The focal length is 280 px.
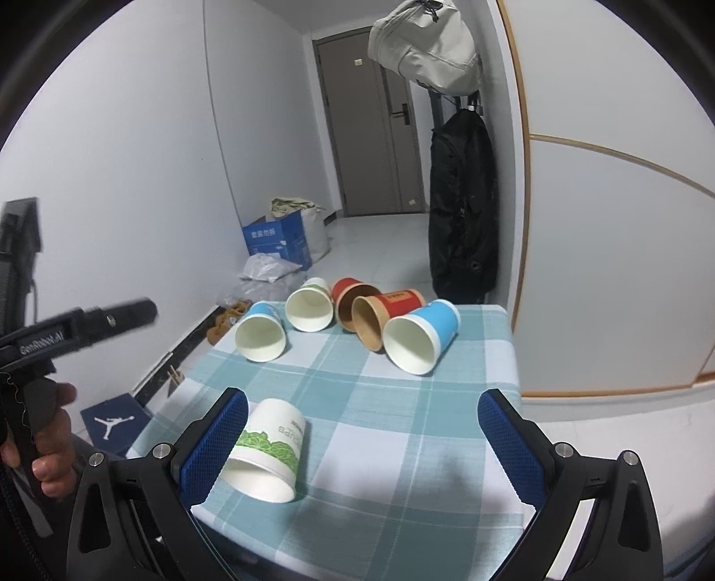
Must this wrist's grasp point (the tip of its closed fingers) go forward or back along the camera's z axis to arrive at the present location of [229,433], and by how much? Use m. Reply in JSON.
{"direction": "back", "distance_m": 0.044}

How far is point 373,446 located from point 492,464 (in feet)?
0.367

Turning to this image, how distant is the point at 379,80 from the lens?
73.88 inches

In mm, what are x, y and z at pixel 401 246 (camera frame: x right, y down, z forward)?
(245, -432, 1842)

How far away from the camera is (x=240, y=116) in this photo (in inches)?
50.57

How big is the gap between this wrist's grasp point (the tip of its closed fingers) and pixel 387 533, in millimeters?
143

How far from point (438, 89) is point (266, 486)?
2.223ft

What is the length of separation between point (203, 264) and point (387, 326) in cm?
126.5

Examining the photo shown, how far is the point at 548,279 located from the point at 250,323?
48.3 centimetres

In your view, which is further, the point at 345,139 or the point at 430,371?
the point at 345,139

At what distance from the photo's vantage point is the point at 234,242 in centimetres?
142.2

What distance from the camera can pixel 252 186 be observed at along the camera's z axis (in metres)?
1.515

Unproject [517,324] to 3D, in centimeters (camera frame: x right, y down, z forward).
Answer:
(29.4, 2.7, 47.5)

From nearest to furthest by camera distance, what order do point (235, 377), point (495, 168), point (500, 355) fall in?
point (500, 355) < point (235, 377) < point (495, 168)

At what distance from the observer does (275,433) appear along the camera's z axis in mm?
203

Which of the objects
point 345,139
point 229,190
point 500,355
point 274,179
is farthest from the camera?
point 345,139

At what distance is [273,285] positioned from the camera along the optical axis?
1.299 metres

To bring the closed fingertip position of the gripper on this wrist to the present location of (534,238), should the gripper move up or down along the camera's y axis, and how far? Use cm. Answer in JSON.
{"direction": "up", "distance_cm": 15.3}

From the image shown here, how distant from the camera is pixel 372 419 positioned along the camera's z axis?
0.874ft

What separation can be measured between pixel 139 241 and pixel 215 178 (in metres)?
0.578

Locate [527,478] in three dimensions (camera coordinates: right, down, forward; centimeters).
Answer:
(5.0, 5.1, 6.2)

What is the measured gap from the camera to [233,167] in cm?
132.8

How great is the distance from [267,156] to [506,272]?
1.783m

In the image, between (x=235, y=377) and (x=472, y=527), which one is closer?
(x=472, y=527)

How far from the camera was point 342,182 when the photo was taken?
2.577 metres

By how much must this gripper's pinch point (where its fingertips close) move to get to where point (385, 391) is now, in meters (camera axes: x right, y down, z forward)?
(0.021, 0.054, 0.169)

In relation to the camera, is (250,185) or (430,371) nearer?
(430,371)
